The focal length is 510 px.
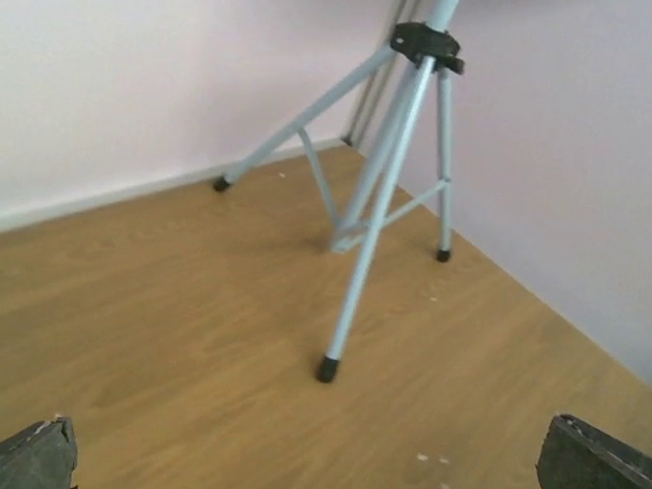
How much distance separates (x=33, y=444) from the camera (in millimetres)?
78

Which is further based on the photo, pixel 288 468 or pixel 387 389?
pixel 387 389

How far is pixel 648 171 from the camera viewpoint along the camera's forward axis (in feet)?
2.097

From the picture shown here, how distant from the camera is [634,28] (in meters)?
0.609

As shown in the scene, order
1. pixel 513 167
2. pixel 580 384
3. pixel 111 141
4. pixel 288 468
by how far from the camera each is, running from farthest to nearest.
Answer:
pixel 513 167 → pixel 580 384 → pixel 111 141 → pixel 288 468

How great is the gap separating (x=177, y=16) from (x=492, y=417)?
535 mm

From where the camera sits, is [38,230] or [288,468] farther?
[38,230]

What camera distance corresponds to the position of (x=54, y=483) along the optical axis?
0.083 meters

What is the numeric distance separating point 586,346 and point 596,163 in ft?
0.777

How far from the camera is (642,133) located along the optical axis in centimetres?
63.3

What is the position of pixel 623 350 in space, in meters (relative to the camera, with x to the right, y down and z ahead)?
(0.411, 0.147, 0.717)

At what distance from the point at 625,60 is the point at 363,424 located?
0.520 metres

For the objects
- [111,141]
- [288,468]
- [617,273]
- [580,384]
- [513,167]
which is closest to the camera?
[288,468]

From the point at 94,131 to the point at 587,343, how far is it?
2.174 feet

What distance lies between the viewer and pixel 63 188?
564 millimetres

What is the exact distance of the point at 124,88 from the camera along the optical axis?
54.3cm

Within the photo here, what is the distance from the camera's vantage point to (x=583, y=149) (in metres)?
0.681

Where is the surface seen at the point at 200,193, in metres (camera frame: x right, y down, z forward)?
(-0.161, -0.065, 0.652)

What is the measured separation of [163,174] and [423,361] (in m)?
0.400

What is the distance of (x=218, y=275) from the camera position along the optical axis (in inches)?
21.94

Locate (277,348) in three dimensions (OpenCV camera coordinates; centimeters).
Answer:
(-4.9, 10.5, 51.0)

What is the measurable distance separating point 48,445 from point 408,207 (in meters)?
0.542

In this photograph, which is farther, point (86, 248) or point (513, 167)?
point (513, 167)
